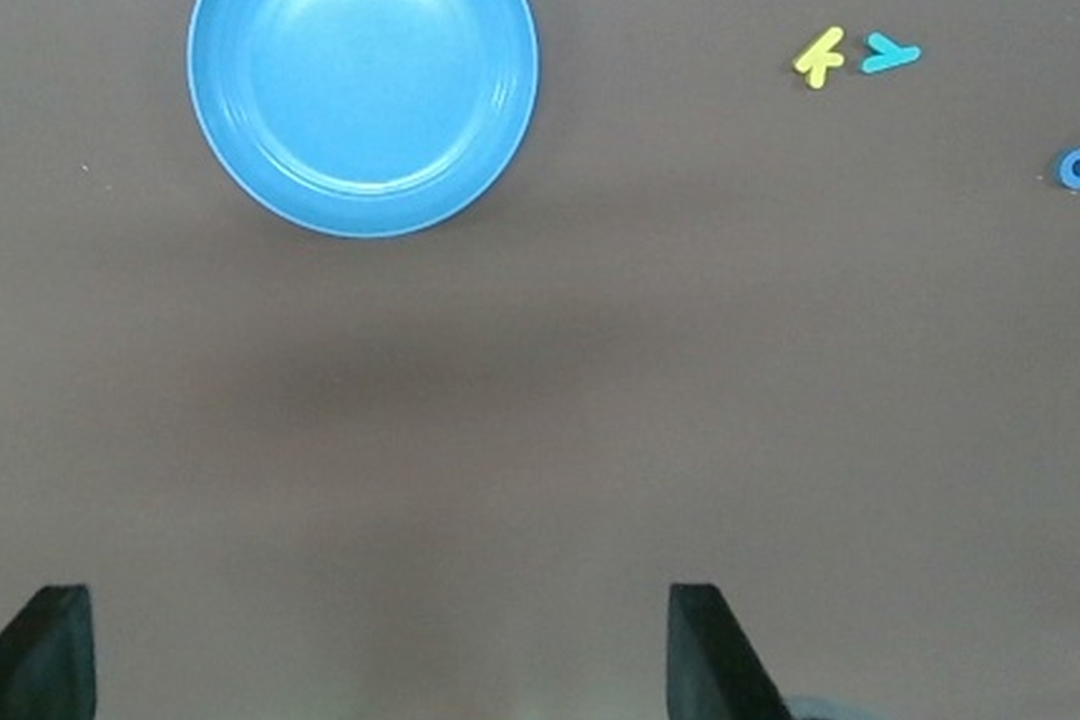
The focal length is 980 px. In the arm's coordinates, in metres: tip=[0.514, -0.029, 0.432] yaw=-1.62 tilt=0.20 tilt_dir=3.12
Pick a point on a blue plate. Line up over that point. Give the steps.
Blue plate: pixel (363, 49)
Where the gripper would land: (422, 138)
Offset right in the picture ≈ -0.033 m
Offset up in the picture ≈ 0.052 m
Picture right, in the arm's axes = (cos(yaw), sin(yaw)) = (cos(-1.62), sin(-1.62)) = (-0.049, -0.999)
Picture up, in the arm's axes = (-sin(yaw), cos(yaw)) = (0.999, -0.049)
Move = offset right × picture right + offset up × picture up = -0.033 × (-0.049, -0.999) + 0.052 × (0.999, -0.049) = (0.054, 0.030) m
New position = tip + move = (0.514, -0.029) + (0.054, 0.030) = (0.568, 0.001) m
Length of the move = √(0.054² + 0.030²) = 0.062 m
Lined up before moving (within 0.02 m)? 0.062 ≥ 0.02, so no
